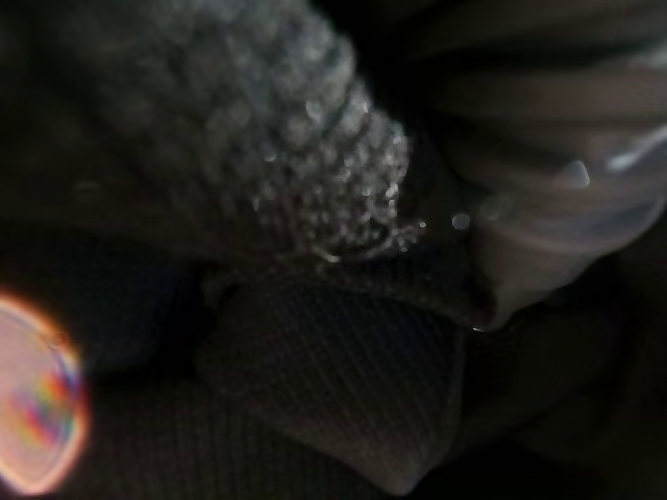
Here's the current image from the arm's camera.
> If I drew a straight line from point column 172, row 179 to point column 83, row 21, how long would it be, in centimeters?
4.7 centimeters
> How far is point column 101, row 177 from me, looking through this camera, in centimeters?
11.1 centimeters
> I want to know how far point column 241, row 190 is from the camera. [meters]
0.114 meters
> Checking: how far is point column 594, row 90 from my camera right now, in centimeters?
8.8 centimeters
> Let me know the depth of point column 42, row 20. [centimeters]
8.8 centimeters
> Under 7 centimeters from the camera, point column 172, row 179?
nope
